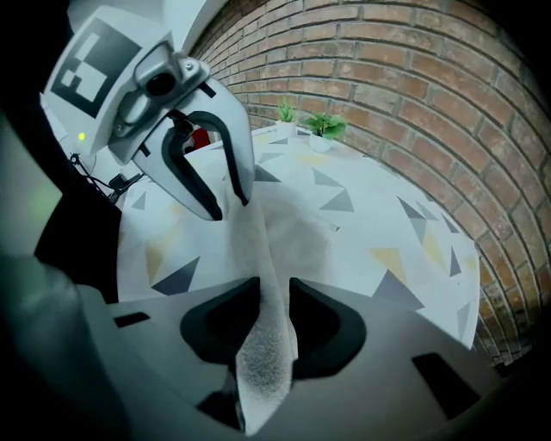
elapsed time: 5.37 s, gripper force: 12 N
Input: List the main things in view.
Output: There are two robotic grippers, a pale cloth, two small potted plants, a patterned table surface, a brick wall and a partly hidden red object.
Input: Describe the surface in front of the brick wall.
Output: It is a white tabletop or covering patterned with grey and yellow triangles.
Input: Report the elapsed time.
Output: The elapsed time is 5.37 s.
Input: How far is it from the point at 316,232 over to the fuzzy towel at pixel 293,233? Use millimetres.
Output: 31 mm
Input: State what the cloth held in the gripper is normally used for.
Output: Wiping or drying things
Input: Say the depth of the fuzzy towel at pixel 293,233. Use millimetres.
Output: 166 mm
